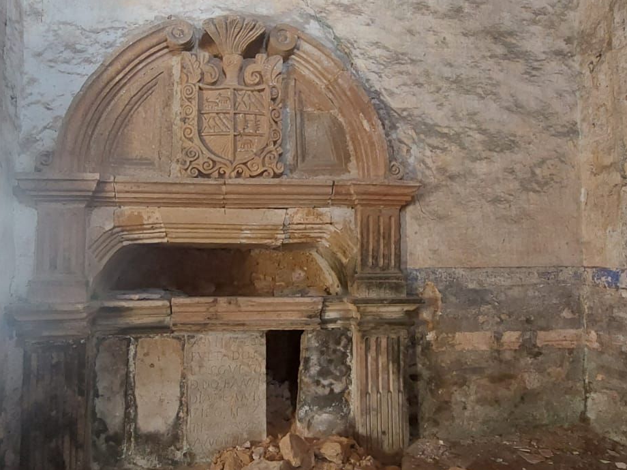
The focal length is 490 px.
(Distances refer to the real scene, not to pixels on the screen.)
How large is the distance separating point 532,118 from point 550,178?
1.54ft

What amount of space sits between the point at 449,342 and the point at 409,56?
2064 millimetres

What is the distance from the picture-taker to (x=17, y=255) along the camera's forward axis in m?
2.84

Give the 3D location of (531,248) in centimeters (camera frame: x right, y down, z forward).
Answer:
(158, 10, 371)

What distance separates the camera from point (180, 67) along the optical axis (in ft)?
10.5

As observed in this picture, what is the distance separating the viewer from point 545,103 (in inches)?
150

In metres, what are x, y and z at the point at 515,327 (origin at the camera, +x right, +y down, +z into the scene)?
(1.44, 0.66, 3.65)

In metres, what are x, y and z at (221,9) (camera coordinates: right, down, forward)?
(-0.65, -1.56, 3.31)

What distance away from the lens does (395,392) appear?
3295 millimetres

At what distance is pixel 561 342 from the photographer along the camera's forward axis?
12.3ft

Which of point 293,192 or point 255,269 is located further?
point 255,269

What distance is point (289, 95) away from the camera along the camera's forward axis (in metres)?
3.37

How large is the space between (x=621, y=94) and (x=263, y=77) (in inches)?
97.8

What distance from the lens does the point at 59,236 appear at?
288 cm

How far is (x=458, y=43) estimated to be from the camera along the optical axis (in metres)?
3.65

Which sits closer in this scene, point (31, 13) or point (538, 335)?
point (31, 13)

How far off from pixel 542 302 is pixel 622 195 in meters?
0.91

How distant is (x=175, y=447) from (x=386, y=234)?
197 centimetres

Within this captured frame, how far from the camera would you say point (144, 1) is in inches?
125

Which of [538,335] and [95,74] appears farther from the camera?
[538,335]

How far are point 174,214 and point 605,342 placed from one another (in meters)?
3.17
